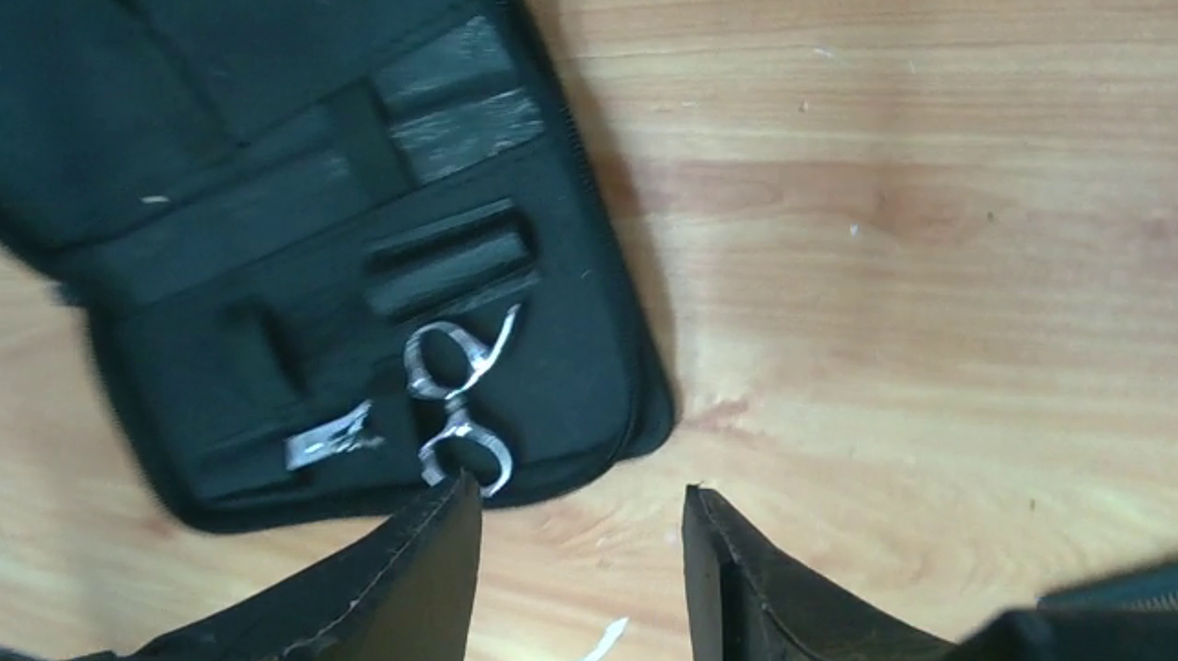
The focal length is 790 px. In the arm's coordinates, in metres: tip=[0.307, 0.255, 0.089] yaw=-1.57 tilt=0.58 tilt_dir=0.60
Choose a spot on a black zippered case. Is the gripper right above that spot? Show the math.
Black zippered case: at (264, 145)
Spot straight below the gripper: (689, 361)
Gap right in the picture ≈ -0.128 m
Gap up in the picture ≈ 0.055 m
Picture right, in the arm's axes = (cos(yaw), sin(yaw)) = (cos(-1.57), sin(-1.57)) = (0.001, -1.000)
Picture up, in the arm's axes = (-sin(yaw), cos(yaw)) = (1.000, 0.001)
Move = gap right × picture right + gap up × picture up = -0.128 × (0.001, -1.000) + 0.055 × (1.000, 0.001) = (0.055, 0.128) m
Target = tip + move = (0.307, 0.255) + (0.055, 0.128) = (0.362, 0.383) m
Distance to move = √(0.055² + 0.128²) = 0.139 m
Lined up (within 0.02 m)? 0.139 ≥ 0.02, so no
